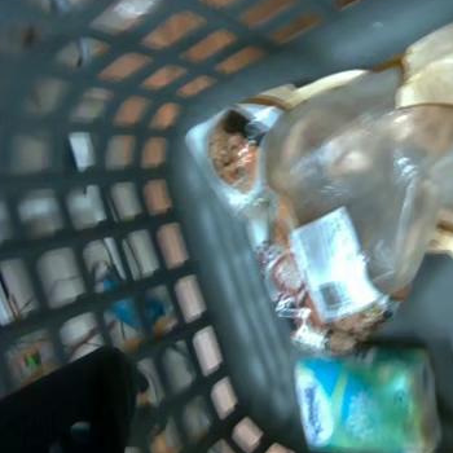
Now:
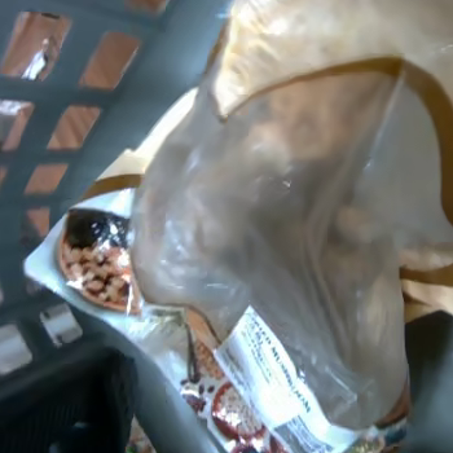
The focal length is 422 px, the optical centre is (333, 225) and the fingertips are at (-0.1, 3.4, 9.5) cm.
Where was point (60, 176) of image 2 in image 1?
[204, 87]
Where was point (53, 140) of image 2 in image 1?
[225, 62]
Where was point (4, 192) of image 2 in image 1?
[170, 84]
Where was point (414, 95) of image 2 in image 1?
out of view
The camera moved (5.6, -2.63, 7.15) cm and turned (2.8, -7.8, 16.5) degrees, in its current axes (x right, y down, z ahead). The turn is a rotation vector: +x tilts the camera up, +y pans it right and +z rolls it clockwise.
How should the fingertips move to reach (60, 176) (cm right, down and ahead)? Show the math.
Match in image 1: (204, 87)
Lens distortion: small
With the camera's turn undone = (204, 87) rotated by (-2.8, 7.8, -16.5) degrees = (236, 146)
Shift in x = 236 - 60 = 176 px
Pixels from centre = 236 - 333 = -97 px
Depth = (focal length × move right - pixels from centre × move ahead) / shift = (422 × 5.6 - (-97) × 7.15) / 176 = (2363.2 - (-693.55)) / 176 = 3056.75 / 176 = 17.4 cm
Right of the camera = (x - centre x) × depth / focal length = (60 - 333) × 17.4 / 422 = -11.3 cm
Down from the camera = (y - centre y) × depth / focal length = (176 - 225) × 17.4 / 422 = -2.0 cm
Offset = (right, down, depth) - fingertips = (-11.3, -2.0, 17.4) - (-0.1, 3.4, 9.5) = (-11.2, -5.4, 7.9) cm
Would closing now pinch that exact spot? no
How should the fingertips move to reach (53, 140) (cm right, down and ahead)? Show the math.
Match in image 1: (225, 62)
Lens distortion: small
With the camera's turn undone = (225, 62) rotated by (-2.8, 7.8, -16.5) degrees = (248, 117)
Shift in x = 248 - 53 = 195 px
Pixels from centre = 248 - 333 = -85 px
Depth = (focal length × move right - pixels from centre × move ahead) / shift = (422 × 5.6 - (-85) × 7.15) / 195 = (2363.2 - (-607.75)) / 195 = 2970.95 / 195 = 15.2 cm
Right of the camera = (x - centre x) × depth / focal length = (53 - 333) × 15.2 / 422 = -10.1 cm
Down from the camera = (y - centre y) × depth / focal length = (140 - 225) × 15.2 / 422 = -3.1 cm
Offset = (right, down, depth) - fingertips = (-10.1, -3.1, 15.2) - (-0.1, 3.4, 9.5) = (-10.0, -6.5, 5.7) cm
Would closing now pinch that exact spot? no
